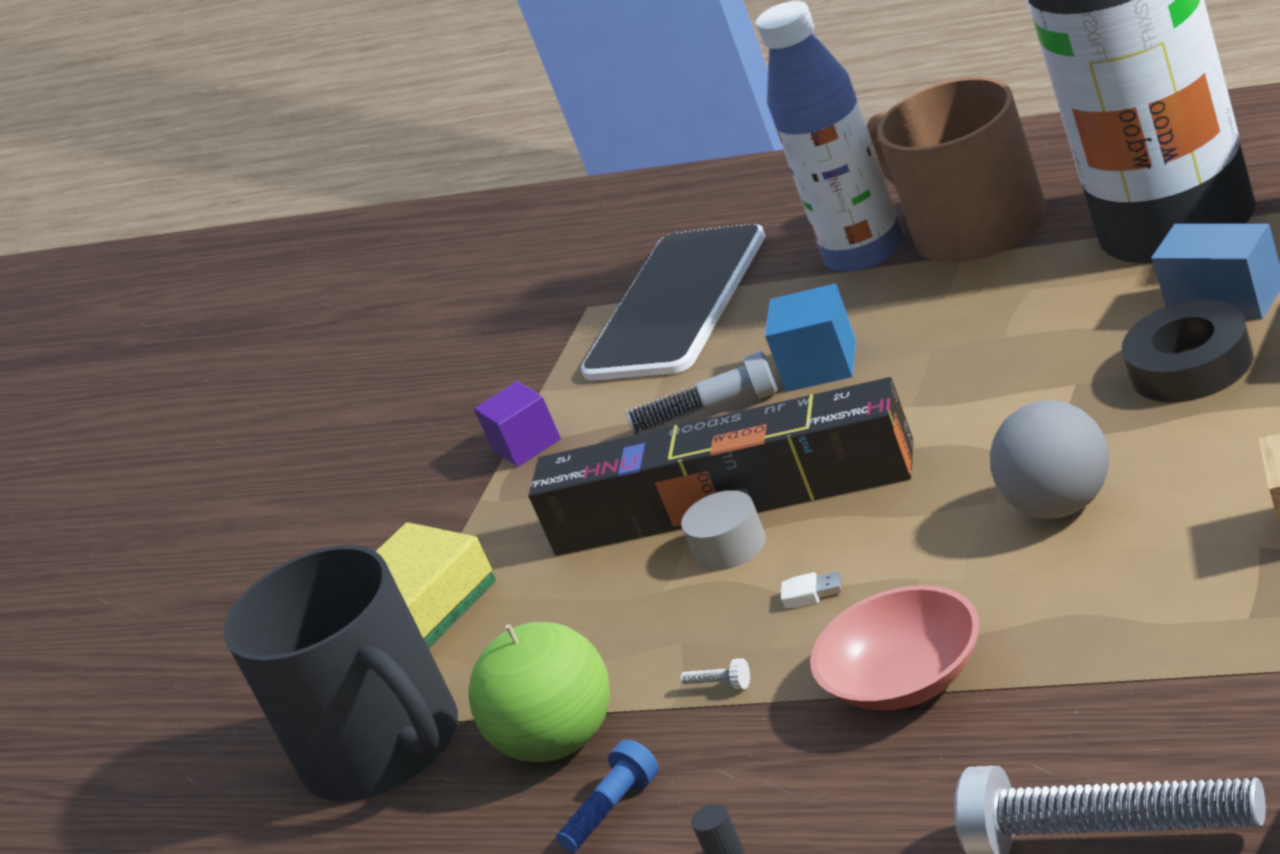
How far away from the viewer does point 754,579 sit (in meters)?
1.319

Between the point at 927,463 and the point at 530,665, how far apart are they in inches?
10.00

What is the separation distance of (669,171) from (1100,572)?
0.593 m

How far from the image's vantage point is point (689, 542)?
1339 millimetres

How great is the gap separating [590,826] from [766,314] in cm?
43.6

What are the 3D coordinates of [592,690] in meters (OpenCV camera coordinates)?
(-0.022, 0.123, 1.228)

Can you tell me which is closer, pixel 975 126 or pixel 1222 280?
pixel 1222 280

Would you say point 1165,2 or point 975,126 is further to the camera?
point 975,126

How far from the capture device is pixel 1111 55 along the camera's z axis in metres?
1.366

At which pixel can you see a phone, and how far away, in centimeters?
[673, 303], 156.6 centimeters

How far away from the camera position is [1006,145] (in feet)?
4.848

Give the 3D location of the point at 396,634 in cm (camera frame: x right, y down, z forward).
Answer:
(-11.6, 9.9, 126.1)

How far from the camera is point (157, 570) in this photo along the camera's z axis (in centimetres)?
153.5

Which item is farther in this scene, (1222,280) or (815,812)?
(1222,280)

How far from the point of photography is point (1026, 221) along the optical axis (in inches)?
59.09

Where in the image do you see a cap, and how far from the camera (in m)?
(716, 831), 1.137 m

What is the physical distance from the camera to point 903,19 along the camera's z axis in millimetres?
3357

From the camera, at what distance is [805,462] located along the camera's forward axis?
4.413ft

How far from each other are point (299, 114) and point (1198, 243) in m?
2.582
